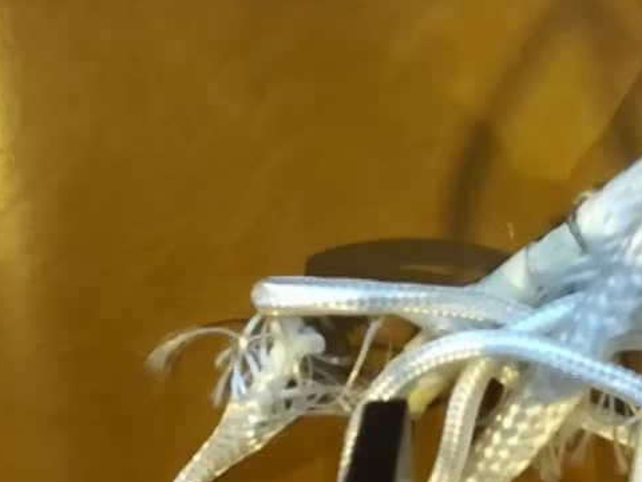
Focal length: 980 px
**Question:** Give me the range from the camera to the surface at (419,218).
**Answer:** ~0.233 meters

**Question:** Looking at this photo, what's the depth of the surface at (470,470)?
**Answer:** ~0.234 meters

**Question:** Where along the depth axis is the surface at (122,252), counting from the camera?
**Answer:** ~0.256 meters

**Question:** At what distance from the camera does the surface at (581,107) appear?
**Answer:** ~0.216 meters

